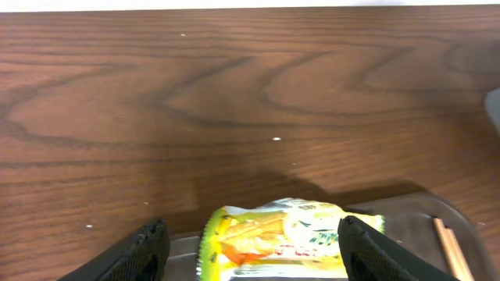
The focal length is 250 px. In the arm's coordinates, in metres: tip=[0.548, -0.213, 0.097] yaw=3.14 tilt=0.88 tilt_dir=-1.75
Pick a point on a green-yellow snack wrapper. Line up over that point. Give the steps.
Green-yellow snack wrapper: pixel (273, 240)
Spot straight below the gripper: (226, 237)
Gap right in the picture ≈ 0.032 m
Gap up in the picture ≈ -0.002 m
Picture right, in the arm's axes = (cos(yaw), sin(yaw)) = (cos(3.14), sin(3.14)) = (-1.000, 0.002)
Picture up, in the arm's axes = (-sin(yaw), cos(yaw)) = (-0.002, -1.000)
Move = gap right · picture right + gap up · picture up = 0.032 · (-1.000, 0.002) + (-0.002) · (-0.002, -1.000) = (-0.032, 0.002) m
New position = tip + move = (0.548, -0.213) + (-0.032, 0.002) = (0.516, -0.211) m
Distance to move = √((-0.032)² + 0.002²) = 0.032 m
Lined up to begin with (within 0.02 m)? 0.032 ≥ 0.02, so no
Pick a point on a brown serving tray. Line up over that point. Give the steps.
Brown serving tray: pixel (408, 211)
Spot straight below the gripper: (226, 237)
Gap right in the picture ≈ 0.157 m
Gap up in the picture ≈ 0.023 m
Picture right, in the arm's axes = (cos(yaw), sin(yaw)) = (cos(3.14), sin(3.14)) = (-1.000, 0.002)
Picture up, in the arm's axes = (-sin(yaw), cos(yaw)) = (-0.002, -1.000)
Move = gap right · picture right + gap up · picture up = 0.157 · (-1.000, 0.002) + 0.023 · (-0.002, -1.000) = (-0.157, -0.023) m
New position = tip + move = (0.548, -0.213) + (-0.157, -0.023) = (0.391, -0.236) m
Distance to move = √((-0.157)² + (-0.023)²) = 0.159 m
Lined up to begin with (within 0.02 m)? 0.159 ≥ 0.02, so no
